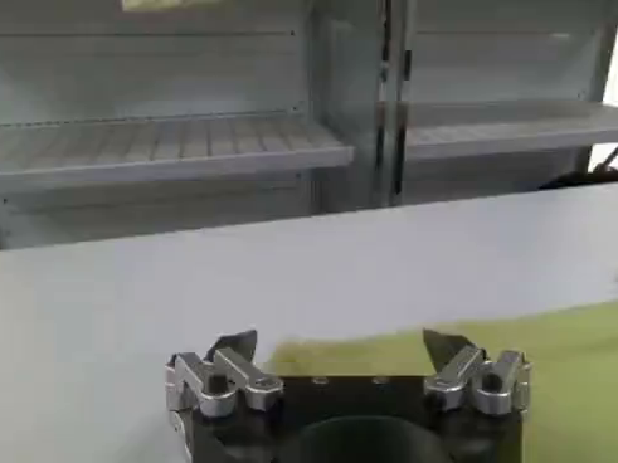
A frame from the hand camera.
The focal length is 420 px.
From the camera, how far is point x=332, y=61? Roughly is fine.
Close to 39 inches.
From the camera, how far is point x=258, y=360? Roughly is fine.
Close to 10 inches.
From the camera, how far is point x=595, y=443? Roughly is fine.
Close to 8 inches.
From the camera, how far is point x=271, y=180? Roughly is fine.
Close to 48 inches.
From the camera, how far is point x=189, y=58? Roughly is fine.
Close to 43 inches.
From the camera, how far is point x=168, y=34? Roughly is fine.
Close to 41 inches.
